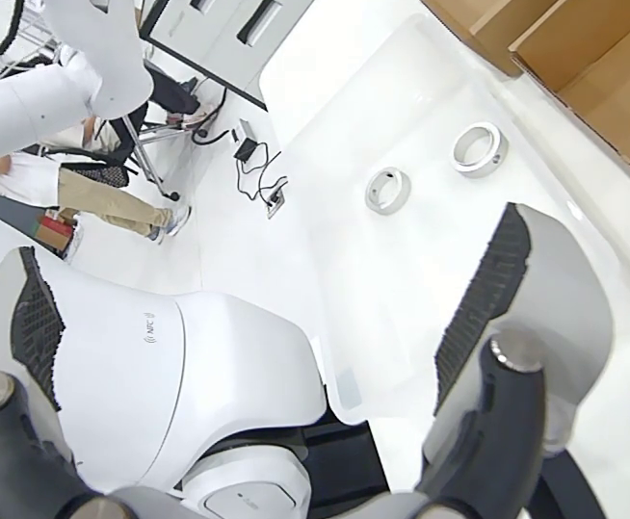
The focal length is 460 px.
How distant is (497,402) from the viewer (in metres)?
0.07

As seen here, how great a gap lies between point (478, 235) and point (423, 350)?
0.11 meters

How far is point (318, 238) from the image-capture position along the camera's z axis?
45.7 cm

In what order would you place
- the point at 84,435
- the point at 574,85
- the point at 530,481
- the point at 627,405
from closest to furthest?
the point at 530,481
the point at 627,405
the point at 574,85
the point at 84,435

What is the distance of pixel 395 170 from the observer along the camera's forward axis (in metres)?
0.48

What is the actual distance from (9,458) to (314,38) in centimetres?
78.1

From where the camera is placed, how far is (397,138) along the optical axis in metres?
0.50

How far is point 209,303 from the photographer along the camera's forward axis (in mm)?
537

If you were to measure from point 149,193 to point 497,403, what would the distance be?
356.6 cm

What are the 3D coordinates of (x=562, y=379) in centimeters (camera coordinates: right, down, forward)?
(4.1, 2.1, 8.1)

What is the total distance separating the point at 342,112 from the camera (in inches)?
17.97

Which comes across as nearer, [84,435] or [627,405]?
[627,405]

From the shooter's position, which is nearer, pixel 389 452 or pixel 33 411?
pixel 33 411

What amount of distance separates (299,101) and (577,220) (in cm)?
47.3

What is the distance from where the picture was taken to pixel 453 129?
1.487ft

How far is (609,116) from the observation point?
1.111 ft

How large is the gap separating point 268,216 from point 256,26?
3.272ft

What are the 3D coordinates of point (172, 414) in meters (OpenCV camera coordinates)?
(-0.144, 0.154, 0.453)

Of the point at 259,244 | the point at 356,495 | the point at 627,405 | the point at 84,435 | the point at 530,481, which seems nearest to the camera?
the point at 530,481

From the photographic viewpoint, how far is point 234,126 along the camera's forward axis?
2451 millimetres

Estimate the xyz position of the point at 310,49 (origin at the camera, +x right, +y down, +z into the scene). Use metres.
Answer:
(-0.013, -0.343, 0.734)

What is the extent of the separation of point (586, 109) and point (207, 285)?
6.708ft

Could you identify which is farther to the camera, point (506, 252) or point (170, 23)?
point (170, 23)
